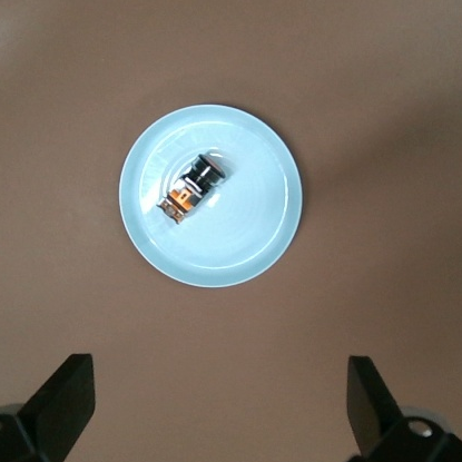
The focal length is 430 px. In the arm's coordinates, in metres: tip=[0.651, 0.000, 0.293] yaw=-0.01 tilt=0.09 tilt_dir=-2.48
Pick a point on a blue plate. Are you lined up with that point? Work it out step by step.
Blue plate: pixel (241, 228)
Spot straight below the gripper: (257, 237)
Error right in the picture ≈ -0.016 m
Error up in the picture ≈ 0.009 m
Picture right, in the arm's axes = (cos(yaw), sin(yaw)) = (cos(-0.01), sin(-0.01)) = (1.000, -0.010)
Picture up, in the arm's axes = (-sin(yaw), cos(yaw)) = (0.010, 1.000)
Move = error right × picture right + error up × picture up = -0.016 × (1.000, -0.010) + 0.009 × (0.010, 1.000) = (-0.016, 0.009) m
New position = tip + move = (0.651, 0.000) + (-0.016, 0.009) = (0.635, 0.009) m
Distance to move = √((-0.016)² + 0.009²) = 0.018 m
Lined up (within 0.02 m)? 0.018 < 0.02, so yes
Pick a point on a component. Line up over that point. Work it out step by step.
Component: pixel (189, 189)
Spot straight below the gripper: (257, 237)
Error right in the picture ≈ -0.062 m
Error up in the picture ≈ 0.053 m
Picture right, in the arm's axes = (cos(yaw), sin(yaw)) = (cos(-0.01), sin(-0.01)) = (1.000, -0.010)
Picture up, in the arm's axes = (-sin(yaw), cos(yaw)) = (0.010, 1.000)
Move = error right × picture right + error up × picture up = -0.062 × (1.000, -0.010) + 0.053 × (0.010, 1.000) = (-0.061, 0.054) m
New position = tip + move = (0.651, 0.000) + (-0.061, 0.054) = (0.590, 0.054) m
Distance to move = √((-0.061)² + 0.054²) = 0.081 m
Lined up before moving (within 0.02 m)? 0.081 ≥ 0.02, so no
